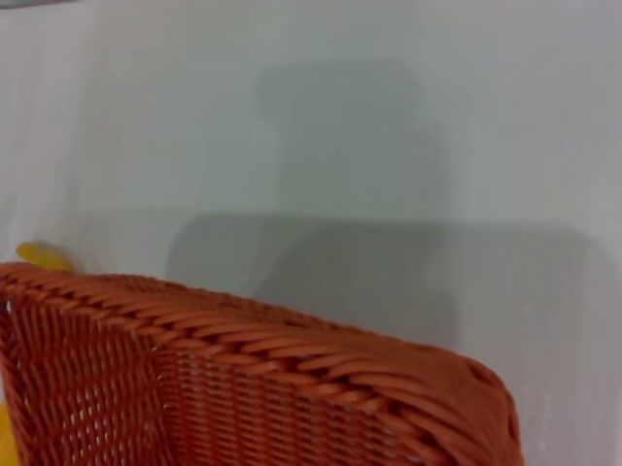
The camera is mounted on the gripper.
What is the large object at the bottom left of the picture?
It is a reddish-orange woven basket.
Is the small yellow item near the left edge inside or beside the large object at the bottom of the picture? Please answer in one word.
Beside
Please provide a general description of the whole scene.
A reddish-orange woven basket fills the lower left of the view, standing on a pale, plain surface. Soft grey shadows fall across the surface beyond it. Small portions of something yellow are visible near the left edge.
Give me the difference in range between the table near column 340, row 137 and the point at column 596, row 350, the first being farther. Round it.
By about 8 cm.
What's the distance from my viewpoint to the point near column 39, row 256? Round it.
48 cm or so.
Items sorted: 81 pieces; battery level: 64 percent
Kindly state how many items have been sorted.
The number of items sorted is 81 pieces.
Not the pixel distance, the real one: how far is the table near column 340, row 137 from the point at column 422, row 236? Round it.
9 cm or so.
